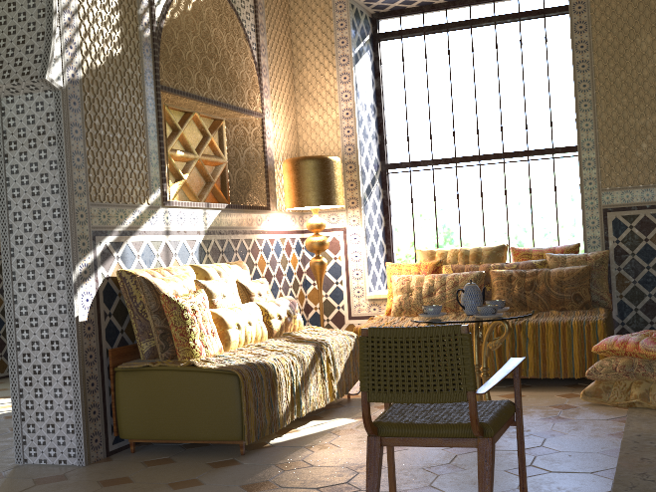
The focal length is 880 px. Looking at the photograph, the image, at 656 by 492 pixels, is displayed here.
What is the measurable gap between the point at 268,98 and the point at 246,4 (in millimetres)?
1164

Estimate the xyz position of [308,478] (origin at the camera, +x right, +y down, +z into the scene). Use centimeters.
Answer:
(-14, 169, 640)

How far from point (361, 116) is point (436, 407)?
709cm

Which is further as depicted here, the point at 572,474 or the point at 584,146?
the point at 584,146

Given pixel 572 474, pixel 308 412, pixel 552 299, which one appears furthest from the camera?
pixel 552 299

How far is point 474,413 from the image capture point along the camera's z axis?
466 cm

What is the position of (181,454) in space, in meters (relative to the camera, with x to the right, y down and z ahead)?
(-1.24, 1.77, 7.48)

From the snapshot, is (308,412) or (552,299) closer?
(308,412)

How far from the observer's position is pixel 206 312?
311 inches

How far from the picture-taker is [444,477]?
6.16m

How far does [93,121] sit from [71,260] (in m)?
1.28

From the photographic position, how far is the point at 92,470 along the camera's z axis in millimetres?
7117

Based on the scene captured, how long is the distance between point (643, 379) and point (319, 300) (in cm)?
422

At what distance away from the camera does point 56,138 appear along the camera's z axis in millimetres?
7282

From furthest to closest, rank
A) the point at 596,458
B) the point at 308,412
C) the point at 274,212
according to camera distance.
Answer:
the point at 274,212, the point at 308,412, the point at 596,458

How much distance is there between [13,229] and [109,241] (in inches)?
31.2

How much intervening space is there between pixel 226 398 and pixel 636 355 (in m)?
3.87

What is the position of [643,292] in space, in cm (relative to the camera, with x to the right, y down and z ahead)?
(375, 55, 1039)

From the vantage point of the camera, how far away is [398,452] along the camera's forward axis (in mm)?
7010

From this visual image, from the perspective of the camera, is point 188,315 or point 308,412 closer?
point 188,315

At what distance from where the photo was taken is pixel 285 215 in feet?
37.4

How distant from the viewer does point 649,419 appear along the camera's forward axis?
7.59m

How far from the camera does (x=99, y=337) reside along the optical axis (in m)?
7.58
